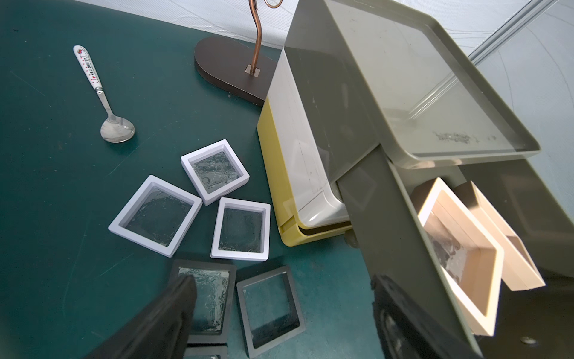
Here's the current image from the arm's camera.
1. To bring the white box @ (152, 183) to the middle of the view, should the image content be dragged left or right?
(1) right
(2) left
(1) right
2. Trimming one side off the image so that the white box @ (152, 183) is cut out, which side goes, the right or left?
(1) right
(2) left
(2) left
